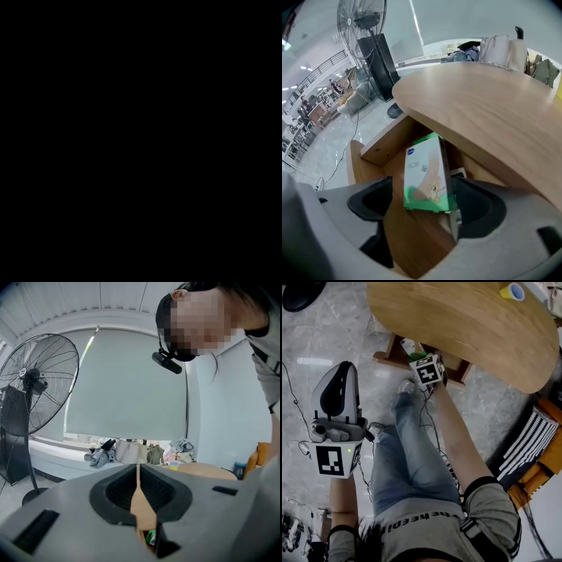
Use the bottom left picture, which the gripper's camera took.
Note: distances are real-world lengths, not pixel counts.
Determine the distance from the spot at (202,407) to the spot at (136,352). Reply in plain English.
The distance is about 134.1 centimetres.
How far off is the spot at (116,390) from whoever took this picture? Reply in plain English.
Depth: 100.9 centimetres.
For this image, determine the depth of the spot at (202,407). Reply in plain English.
It's 104.7 centimetres away.
